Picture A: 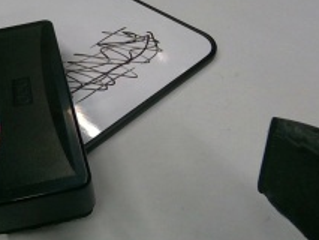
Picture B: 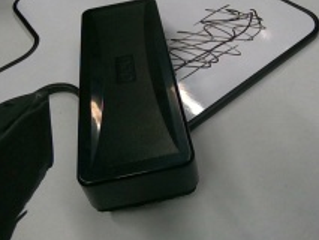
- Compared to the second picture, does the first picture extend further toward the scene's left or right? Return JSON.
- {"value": "right"}
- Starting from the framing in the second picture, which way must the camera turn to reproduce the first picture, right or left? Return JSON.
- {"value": "right"}
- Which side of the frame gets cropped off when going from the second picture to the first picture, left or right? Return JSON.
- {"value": "left"}
